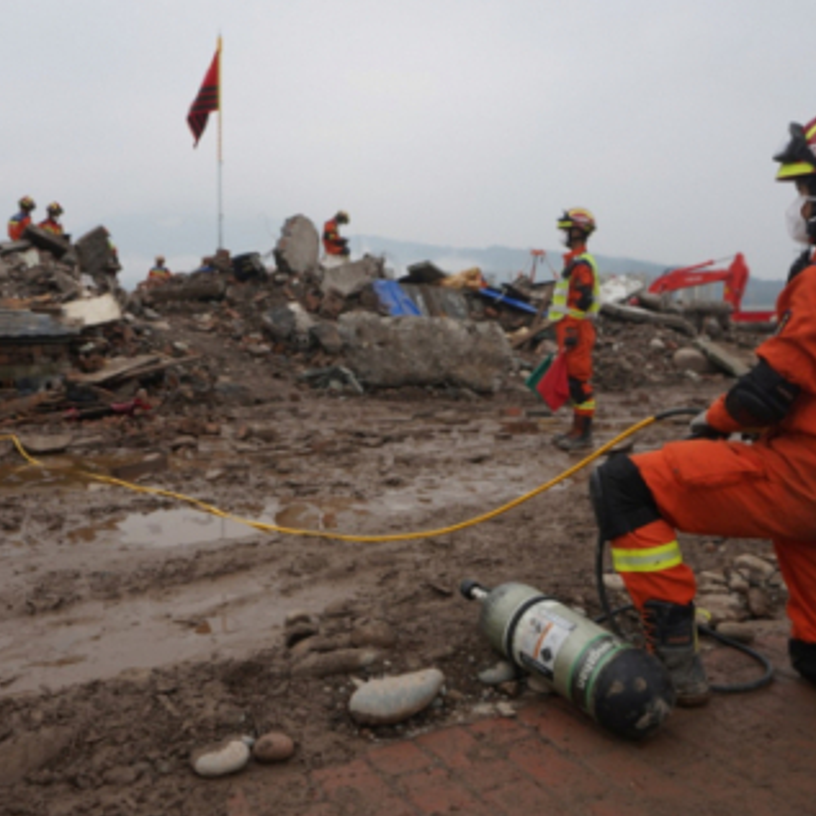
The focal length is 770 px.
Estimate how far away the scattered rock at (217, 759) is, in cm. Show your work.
Edges: (190, 766), (252, 740)
True size ~ 18.9 cm
Apparent size = sqrt((252 - 190)**2 + (766 - 740)**2) = 67 px
Depth = focal length * true size / apparent size = 770 * 18.9 / 67 = 217.2 cm
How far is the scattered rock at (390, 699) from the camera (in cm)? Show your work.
Edges: (347, 708), (443, 689)
True size ~ 31.5 cm
Apparent size = sqrt((443 - 347)**2 + (708 - 689)**2) = 98 px
Depth = focal length * true size / apparent size = 770 * 31.5 / 98 = 247.5 cm
